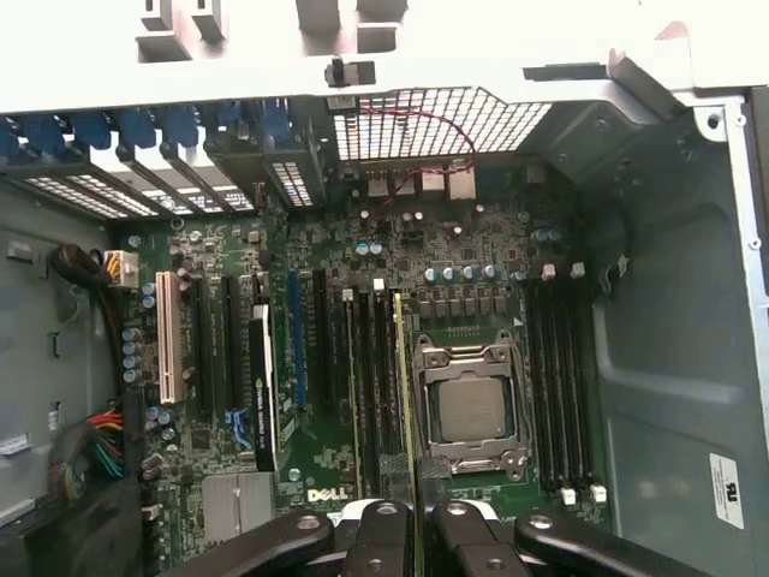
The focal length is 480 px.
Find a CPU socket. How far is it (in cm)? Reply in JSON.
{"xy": [474, 409], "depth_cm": 31.8}
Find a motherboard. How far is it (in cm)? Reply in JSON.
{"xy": [373, 345], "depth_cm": 32.3}
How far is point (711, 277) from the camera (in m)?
0.22
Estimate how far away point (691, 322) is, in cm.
23.6
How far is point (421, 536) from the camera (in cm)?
12.4
